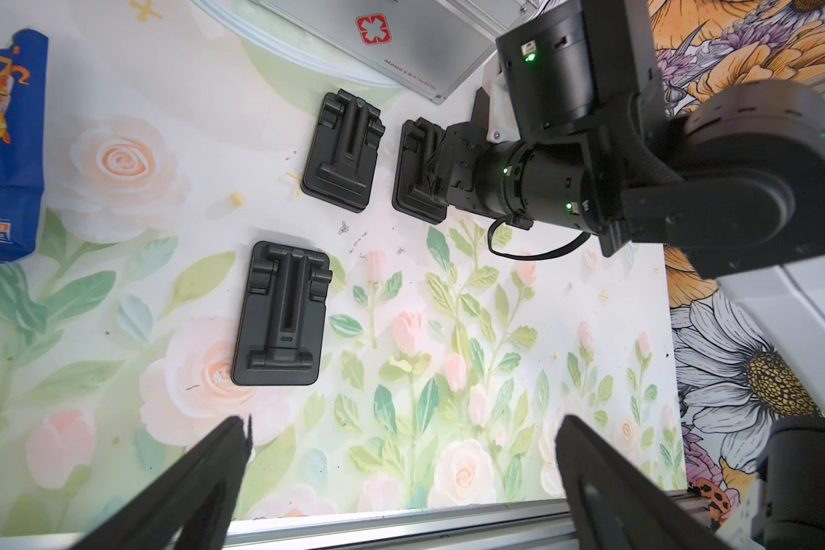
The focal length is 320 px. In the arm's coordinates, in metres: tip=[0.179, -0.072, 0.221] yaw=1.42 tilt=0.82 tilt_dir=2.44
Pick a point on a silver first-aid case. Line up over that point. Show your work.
Silver first-aid case: pixel (420, 26)
Where the gripper would land: (287, 365)
Error right in the image: about 0.106 m
Error up in the image: about 0.320 m
Image right, in the arm's axes = (cos(yaw), sin(yaw)) = (cos(1.42), sin(1.42)) = (0.150, 0.989)
Image up, in the arm's axes = (-sin(yaw), cos(yaw)) = (-0.989, 0.150)
Move = error right * image right + error up * image up = 0.106 * (0.150, 0.989) + 0.320 * (-0.989, 0.150) = (-0.301, 0.153) m
New position = tip + move = (0.179, -0.072) + (-0.301, 0.153) = (-0.122, 0.081) m
Length of the move = sqrt((-0.301)^2 + 0.153^2) = 0.338 m
Lined up to begin with (within 0.02 m)? 0.338 >= 0.02, so no
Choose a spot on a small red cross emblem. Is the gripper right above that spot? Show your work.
Small red cross emblem: pixel (372, 24)
Where the gripper would land: (287, 365)
Error right in the image: about 0.062 m
Error up in the image: about 0.323 m
Image right, in the arm's axes = (cos(yaw), sin(yaw)) = (cos(1.42), sin(1.42)) = (0.150, 0.989)
Image up, in the arm's axes = (-sin(yaw), cos(yaw)) = (-0.989, 0.150)
Move = error right * image right + error up * image up = 0.062 * (0.150, 0.989) + 0.323 * (-0.989, 0.150) = (-0.310, 0.110) m
New position = tip + move = (0.179, -0.072) + (-0.310, 0.110) = (-0.131, 0.038) m
Length of the move = sqrt((-0.310)^2 + 0.110^2) = 0.329 m
Lined up (within 0.02 m)? 0.329 >= 0.02, so no
